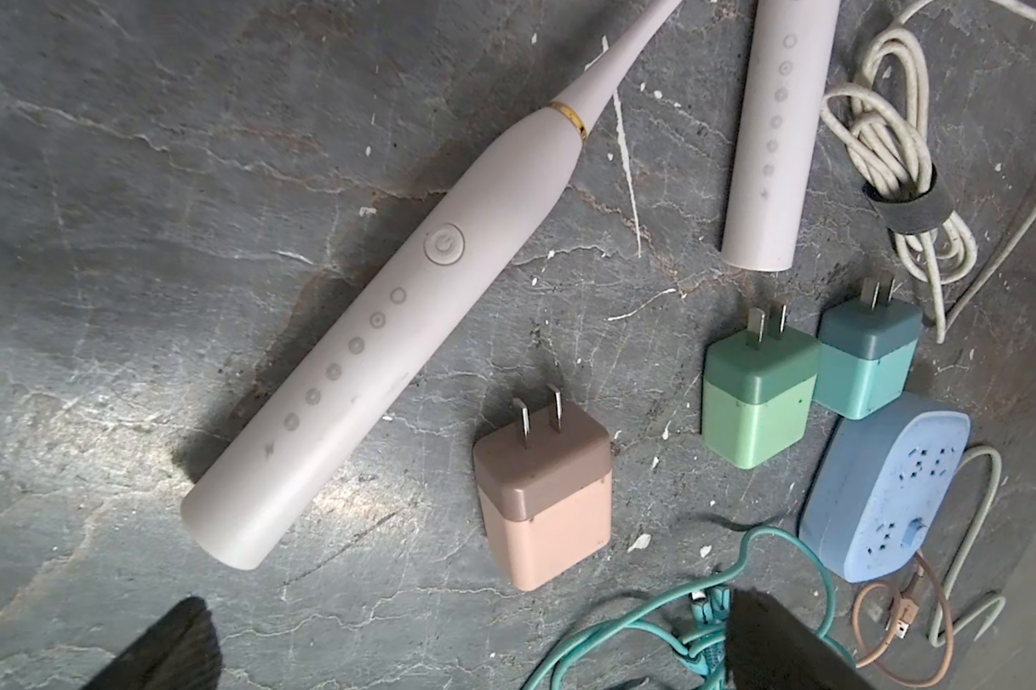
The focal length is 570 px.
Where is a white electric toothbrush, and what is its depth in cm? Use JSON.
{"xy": [248, 498], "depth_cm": 13.5}
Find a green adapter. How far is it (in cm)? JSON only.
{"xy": [758, 363], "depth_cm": 22.0}
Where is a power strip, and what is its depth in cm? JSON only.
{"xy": [889, 466], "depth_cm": 28.7}
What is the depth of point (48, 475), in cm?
13.4
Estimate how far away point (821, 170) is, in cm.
24.1
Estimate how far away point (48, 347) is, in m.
0.126
